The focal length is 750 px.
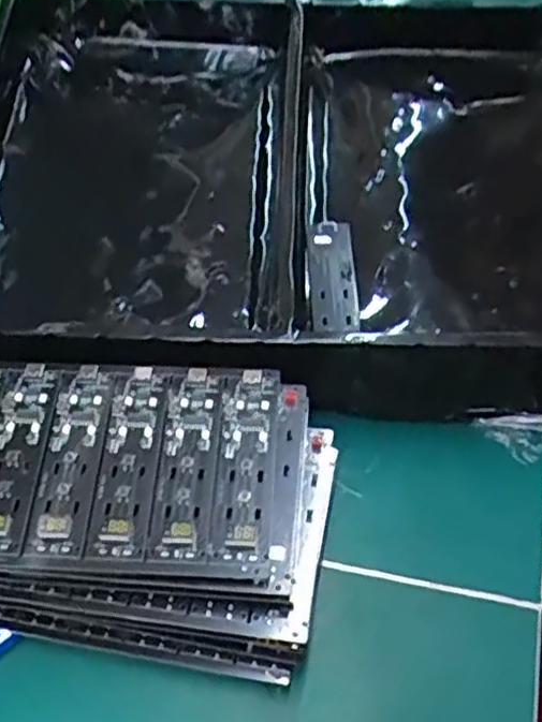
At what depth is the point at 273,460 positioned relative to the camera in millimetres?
317

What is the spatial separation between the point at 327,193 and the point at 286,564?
0.24 meters

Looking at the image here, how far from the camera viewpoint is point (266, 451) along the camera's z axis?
12.52 inches

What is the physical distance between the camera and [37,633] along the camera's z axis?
320 millimetres

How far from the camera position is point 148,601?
297mm

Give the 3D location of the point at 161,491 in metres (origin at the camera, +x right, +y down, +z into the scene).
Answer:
(-0.045, 0.055, 0.307)

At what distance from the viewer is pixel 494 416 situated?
0.39 meters

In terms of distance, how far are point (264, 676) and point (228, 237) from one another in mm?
241

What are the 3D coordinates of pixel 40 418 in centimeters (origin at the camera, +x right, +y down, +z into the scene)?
(-10.2, 2.6, 33.1)

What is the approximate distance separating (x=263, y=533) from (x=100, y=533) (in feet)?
0.21

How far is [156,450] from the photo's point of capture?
1.052ft

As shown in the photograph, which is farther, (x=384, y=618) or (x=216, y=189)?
(x=216, y=189)

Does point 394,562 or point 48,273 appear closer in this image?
point 394,562

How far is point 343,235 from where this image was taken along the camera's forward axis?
0.43 meters

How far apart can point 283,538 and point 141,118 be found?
0.31 meters

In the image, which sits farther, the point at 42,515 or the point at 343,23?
the point at 343,23

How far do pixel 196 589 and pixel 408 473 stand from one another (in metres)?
0.14

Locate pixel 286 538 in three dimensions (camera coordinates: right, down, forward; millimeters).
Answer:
(6, 72, 299)

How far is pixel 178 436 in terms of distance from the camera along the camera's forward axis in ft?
1.06

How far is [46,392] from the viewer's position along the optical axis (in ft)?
1.11

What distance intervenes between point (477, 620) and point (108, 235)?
283 mm

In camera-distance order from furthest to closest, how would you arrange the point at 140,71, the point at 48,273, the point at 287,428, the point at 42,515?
the point at 140,71, the point at 48,273, the point at 287,428, the point at 42,515

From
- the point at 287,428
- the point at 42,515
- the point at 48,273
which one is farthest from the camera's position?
the point at 48,273
